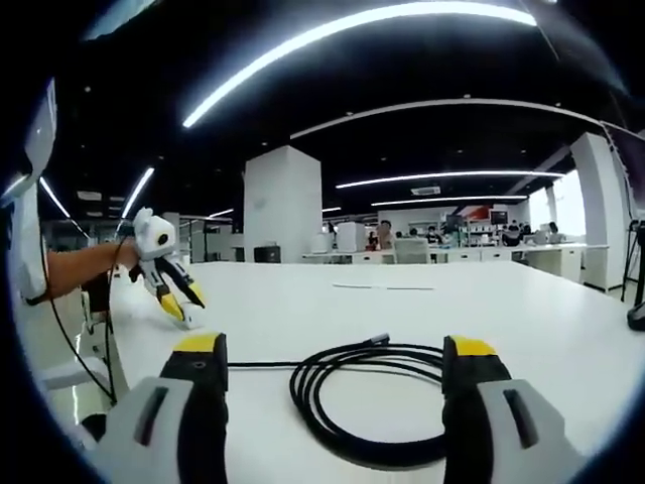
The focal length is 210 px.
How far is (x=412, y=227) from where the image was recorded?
5.558 metres

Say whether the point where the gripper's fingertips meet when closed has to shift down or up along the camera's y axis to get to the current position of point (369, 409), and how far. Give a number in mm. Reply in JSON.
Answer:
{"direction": "down", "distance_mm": 74}

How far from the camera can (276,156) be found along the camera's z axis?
341.9cm

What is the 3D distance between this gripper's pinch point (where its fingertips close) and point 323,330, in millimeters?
198

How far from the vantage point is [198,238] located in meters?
5.406

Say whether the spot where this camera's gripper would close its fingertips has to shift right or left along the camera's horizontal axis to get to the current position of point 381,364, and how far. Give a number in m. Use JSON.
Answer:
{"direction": "right", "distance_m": 0.037}

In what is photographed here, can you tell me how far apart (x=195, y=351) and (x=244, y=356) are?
0.554ft

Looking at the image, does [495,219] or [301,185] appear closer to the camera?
[301,185]

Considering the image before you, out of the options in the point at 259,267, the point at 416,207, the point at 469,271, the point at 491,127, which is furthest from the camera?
the point at 416,207

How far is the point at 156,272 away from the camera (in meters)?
0.276

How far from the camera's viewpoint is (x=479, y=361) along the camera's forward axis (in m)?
0.069

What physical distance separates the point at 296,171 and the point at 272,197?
24.44 inches

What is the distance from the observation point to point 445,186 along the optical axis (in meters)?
4.952

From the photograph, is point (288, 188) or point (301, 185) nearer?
point (288, 188)

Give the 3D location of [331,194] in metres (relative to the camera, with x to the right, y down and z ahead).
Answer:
(-0.081, -1.409, 5.643)

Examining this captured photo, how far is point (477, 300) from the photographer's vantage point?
0.368m

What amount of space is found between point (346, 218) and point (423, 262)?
3717mm

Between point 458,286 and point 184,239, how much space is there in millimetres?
6888

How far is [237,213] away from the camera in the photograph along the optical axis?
3.967 m

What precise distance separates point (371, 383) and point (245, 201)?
404.4cm

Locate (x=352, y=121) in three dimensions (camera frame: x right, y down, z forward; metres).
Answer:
(0.286, -1.971, 2.943)

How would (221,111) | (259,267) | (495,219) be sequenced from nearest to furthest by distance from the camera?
(259,267), (221,111), (495,219)

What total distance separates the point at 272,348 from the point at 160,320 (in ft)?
0.832

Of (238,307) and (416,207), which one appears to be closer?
(238,307)

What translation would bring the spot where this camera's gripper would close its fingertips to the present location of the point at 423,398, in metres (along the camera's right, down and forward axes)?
(0.063, 0.072, 0.004)

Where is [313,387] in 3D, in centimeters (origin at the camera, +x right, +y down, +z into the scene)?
(-1.9, 13.1, 16.4)

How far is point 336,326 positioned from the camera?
32.7cm
